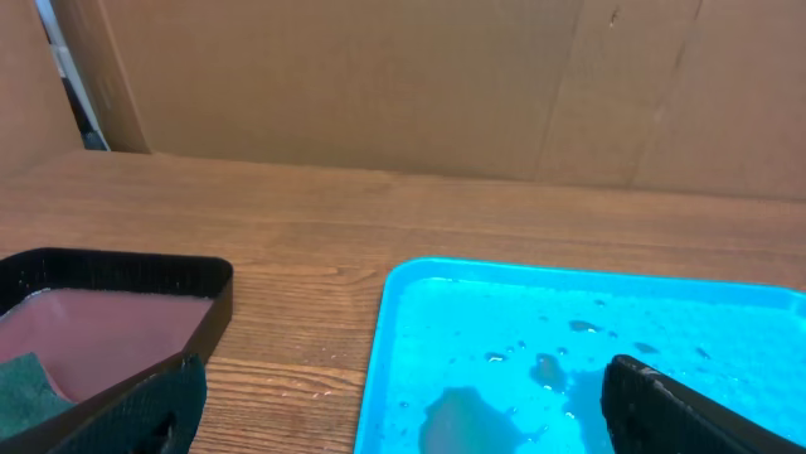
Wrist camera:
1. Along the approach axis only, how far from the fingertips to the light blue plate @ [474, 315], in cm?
About 20.9 cm, forward only.
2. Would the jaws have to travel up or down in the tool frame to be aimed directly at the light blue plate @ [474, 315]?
Shift down.
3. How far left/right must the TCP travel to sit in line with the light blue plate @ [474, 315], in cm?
About 5.9 cm to the right, I think.
